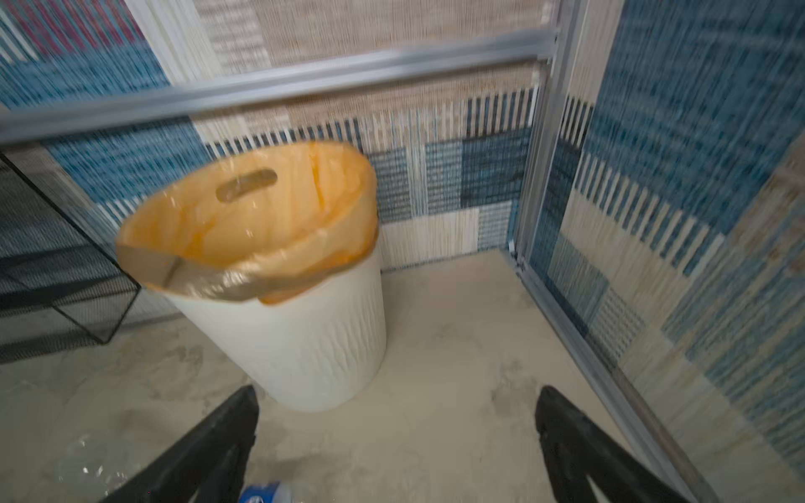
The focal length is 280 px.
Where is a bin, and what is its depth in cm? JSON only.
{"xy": [296, 340], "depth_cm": 30.3}
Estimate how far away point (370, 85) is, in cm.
43.4
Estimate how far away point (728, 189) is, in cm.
26.3
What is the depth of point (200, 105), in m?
0.384
